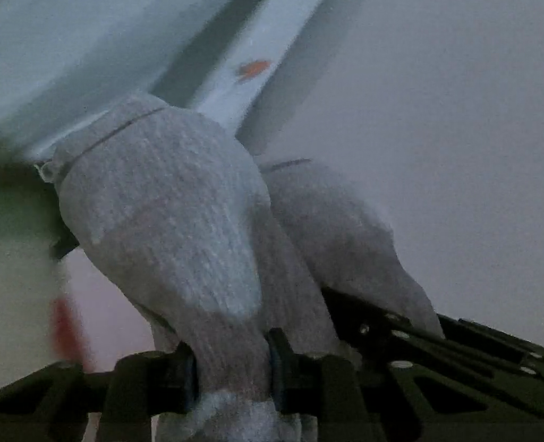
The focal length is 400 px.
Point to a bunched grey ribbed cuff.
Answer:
(178, 203)

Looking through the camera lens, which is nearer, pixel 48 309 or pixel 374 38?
pixel 48 309

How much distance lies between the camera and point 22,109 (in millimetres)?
427

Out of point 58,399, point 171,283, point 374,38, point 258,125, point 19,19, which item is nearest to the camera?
point 58,399

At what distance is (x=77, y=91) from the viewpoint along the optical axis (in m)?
0.47

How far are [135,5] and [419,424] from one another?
527mm

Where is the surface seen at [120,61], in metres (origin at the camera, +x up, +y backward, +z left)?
(0.221, -0.481, 0.202)

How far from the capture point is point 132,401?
0.239ft

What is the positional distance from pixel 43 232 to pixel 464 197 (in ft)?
1.73

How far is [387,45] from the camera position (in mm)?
468

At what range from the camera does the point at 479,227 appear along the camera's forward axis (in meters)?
0.40

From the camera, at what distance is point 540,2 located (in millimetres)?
348

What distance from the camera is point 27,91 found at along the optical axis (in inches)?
16.26

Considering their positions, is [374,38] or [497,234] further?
[374,38]

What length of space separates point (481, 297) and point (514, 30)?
32.0 cm

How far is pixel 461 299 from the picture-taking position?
1.326ft

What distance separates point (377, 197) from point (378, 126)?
8.9cm

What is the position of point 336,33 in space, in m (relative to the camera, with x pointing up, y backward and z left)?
(0.265, -0.511, -0.095)
